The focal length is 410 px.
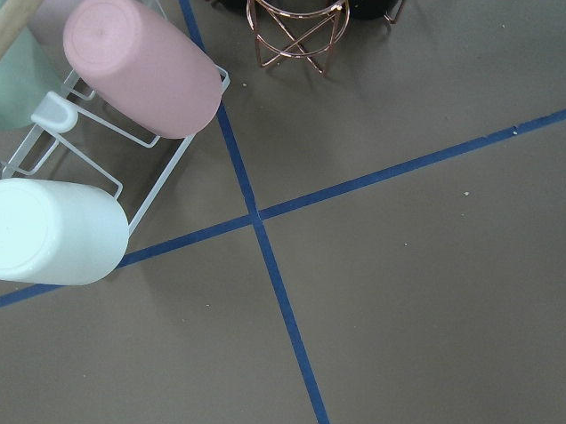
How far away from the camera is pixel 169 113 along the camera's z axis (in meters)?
0.300

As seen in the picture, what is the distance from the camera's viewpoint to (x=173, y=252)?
38.4cm

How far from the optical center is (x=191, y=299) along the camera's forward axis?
1.245ft

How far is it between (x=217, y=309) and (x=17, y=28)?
0.259 meters

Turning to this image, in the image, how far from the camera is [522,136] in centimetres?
39.8

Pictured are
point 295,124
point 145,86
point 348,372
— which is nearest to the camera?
point 145,86

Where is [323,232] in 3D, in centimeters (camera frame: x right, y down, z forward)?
(3.8, 1.9, 38.7)

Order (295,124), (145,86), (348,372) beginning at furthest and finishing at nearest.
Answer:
(295,124)
(348,372)
(145,86)

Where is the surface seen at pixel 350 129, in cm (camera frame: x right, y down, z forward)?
(6.5, -8.0, 39.9)

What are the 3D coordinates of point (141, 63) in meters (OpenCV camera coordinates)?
(-0.088, -0.092, 0.258)

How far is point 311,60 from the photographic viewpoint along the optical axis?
403 millimetres

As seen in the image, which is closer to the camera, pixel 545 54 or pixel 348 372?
pixel 348 372

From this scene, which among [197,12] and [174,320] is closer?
[174,320]

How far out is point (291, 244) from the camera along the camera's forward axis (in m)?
0.386

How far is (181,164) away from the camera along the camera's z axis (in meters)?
0.394

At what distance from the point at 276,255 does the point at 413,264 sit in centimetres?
12.7

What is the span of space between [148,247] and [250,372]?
0.486 feet

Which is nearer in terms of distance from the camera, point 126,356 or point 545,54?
point 126,356

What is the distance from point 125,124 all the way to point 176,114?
120 millimetres

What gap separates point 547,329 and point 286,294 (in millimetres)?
242

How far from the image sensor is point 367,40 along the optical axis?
0.409 meters

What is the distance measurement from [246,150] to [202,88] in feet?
0.320

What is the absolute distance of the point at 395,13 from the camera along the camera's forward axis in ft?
1.353
